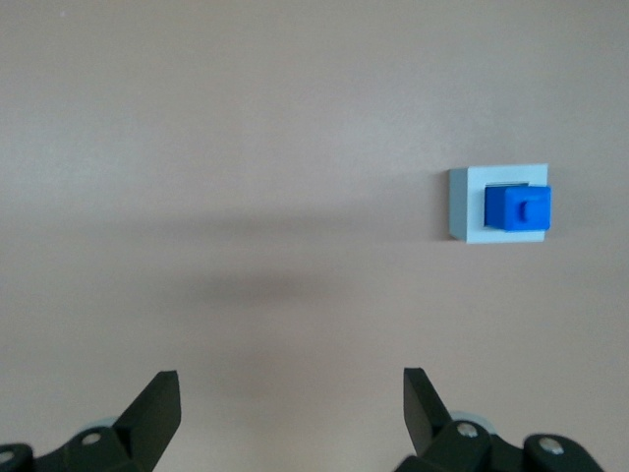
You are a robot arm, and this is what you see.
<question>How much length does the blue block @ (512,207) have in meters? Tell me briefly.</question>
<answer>In real life, the blue block @ (512,207) is about 0.070 m long.</answer>
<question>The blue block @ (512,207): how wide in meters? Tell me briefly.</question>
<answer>The real-world width of the blue block @ (512,207) is close to 0.048 m.</answer>
